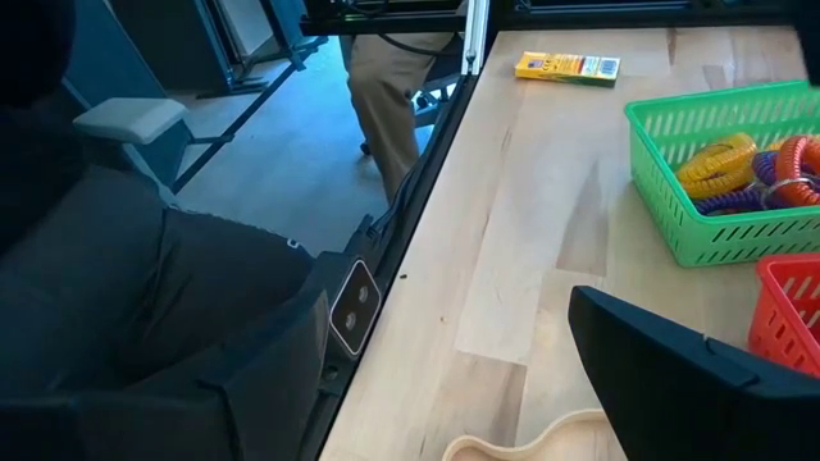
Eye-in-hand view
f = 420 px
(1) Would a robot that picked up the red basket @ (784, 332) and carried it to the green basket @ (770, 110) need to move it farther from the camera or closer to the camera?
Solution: farther
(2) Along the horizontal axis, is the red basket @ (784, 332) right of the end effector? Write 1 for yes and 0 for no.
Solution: 1
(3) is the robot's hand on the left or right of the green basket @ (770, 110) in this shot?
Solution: left
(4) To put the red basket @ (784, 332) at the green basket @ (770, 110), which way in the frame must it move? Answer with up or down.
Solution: up
